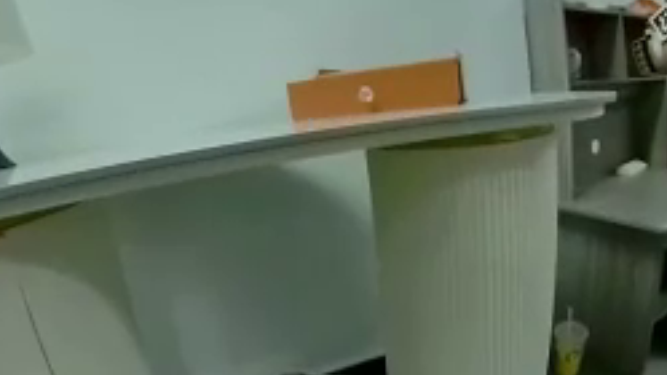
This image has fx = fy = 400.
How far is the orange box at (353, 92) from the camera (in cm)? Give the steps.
Real size ≈ 24.1 cm
Opposite edges: (291, 99), (461, 81)
Apparent size = √((461 - 291)² + (99 - 81)²) = 171 px
Depth = focal length · real size / apparent size = 400 · 24.1 / 171 = 56.4 cm
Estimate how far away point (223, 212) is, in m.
0.886
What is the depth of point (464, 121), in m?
0.393
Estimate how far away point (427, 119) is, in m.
0.382
